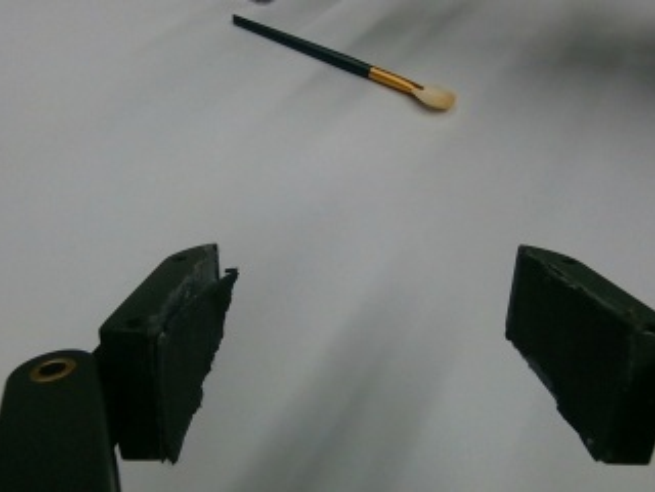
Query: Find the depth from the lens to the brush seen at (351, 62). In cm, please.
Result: 28.5
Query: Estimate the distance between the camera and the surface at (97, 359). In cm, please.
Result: 7.0
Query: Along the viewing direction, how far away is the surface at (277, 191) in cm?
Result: 22.8
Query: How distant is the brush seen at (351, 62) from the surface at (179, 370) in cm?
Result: 25.4
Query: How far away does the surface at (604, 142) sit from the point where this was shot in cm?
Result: 26.7
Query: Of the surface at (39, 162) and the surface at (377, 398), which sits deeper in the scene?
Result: surface at (39, 162)
